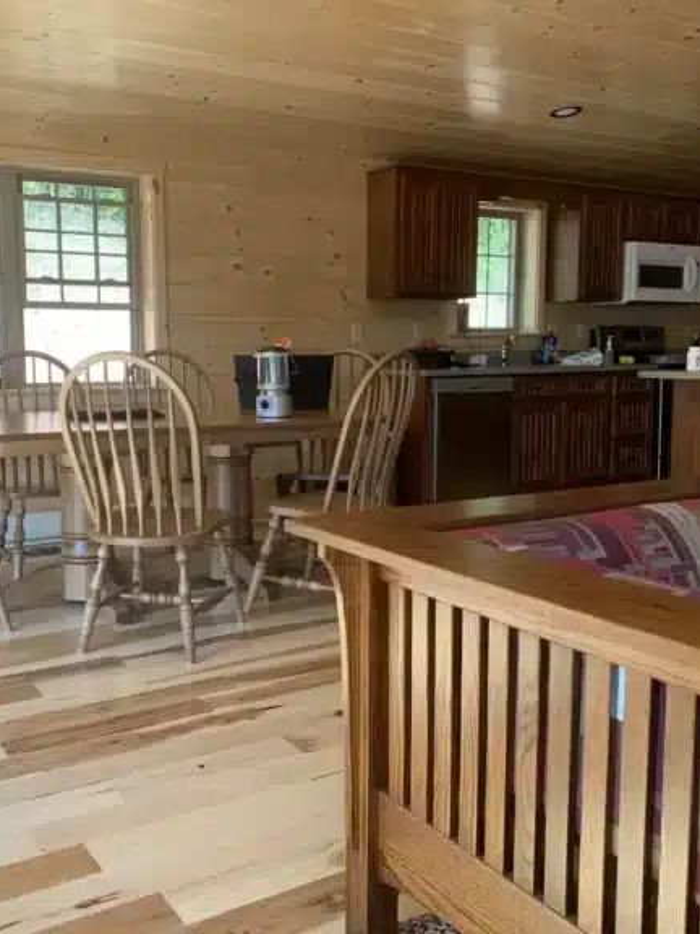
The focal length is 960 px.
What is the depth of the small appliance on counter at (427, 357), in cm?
539.8
